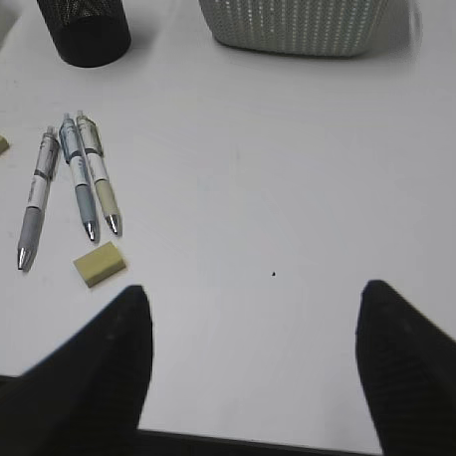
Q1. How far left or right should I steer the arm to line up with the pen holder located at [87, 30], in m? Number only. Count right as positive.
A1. -0.148

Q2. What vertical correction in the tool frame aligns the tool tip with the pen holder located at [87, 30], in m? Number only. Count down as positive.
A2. -0.046

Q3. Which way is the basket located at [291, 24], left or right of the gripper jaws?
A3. right

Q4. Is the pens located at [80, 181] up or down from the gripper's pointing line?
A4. down

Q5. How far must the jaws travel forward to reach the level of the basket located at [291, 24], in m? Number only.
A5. 0.384

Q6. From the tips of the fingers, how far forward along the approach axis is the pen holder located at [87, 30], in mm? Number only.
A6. 385

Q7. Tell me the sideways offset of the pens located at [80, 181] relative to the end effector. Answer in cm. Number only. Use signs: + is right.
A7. -13.7

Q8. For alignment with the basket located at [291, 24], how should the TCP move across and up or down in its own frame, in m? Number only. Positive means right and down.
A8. (0.038, -0.051)

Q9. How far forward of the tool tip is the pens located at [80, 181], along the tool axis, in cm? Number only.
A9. 27.4

